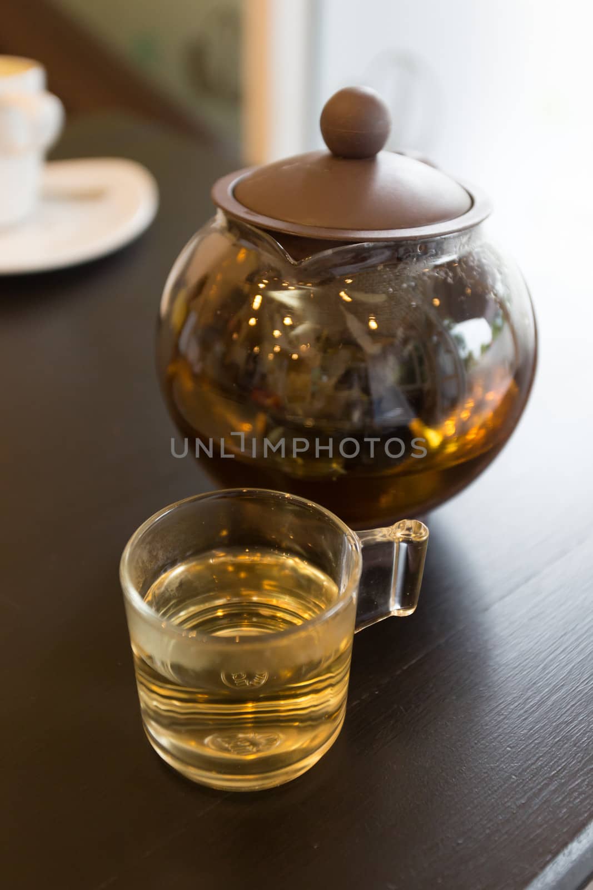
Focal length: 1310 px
- What distance is the clear glass mug from the camera at? Use a full sentence.
- Measured from the camera, the clear glass mug is 17 inches away.
- ok so the spot at pixel (572, 479) and the glass teapot, which one is further away from the camera in this shot
Use a full sentence.
- In this photo, of the spot at pixel (572, 479) and the glass teapot, the more distant one is the spot at pixel (572, 479).
- What's the camera's distance to the brown teapot lid? Use a full sentence.
- The distance from the camera to the brown teapot lid is 17 inches.
- Camera-to-cup handle @ (391, 570) range? Use a full sentence.
- The z-distance from the camera to the cup handle @ (391, 570) is 17 inches.
- How far does the spot at pixel (366, 386) lie from the point of view of this shot? Tell me briefly.
- The spot at pixel (366, 386) sits 17 inches from the camera.
